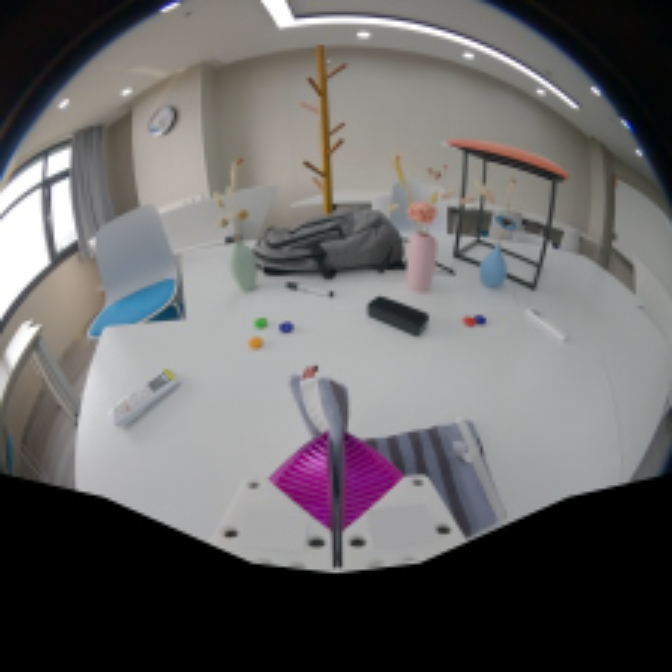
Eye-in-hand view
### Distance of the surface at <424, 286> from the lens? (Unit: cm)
66.1 centimeters

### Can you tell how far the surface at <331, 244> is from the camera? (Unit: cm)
71.6 centimeters

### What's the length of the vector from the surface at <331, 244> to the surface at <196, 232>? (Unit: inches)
47.8 inches

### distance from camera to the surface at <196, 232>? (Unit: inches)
56.4 inches

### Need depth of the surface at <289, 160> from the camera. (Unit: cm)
220.6 centimeters

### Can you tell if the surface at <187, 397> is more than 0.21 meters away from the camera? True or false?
true

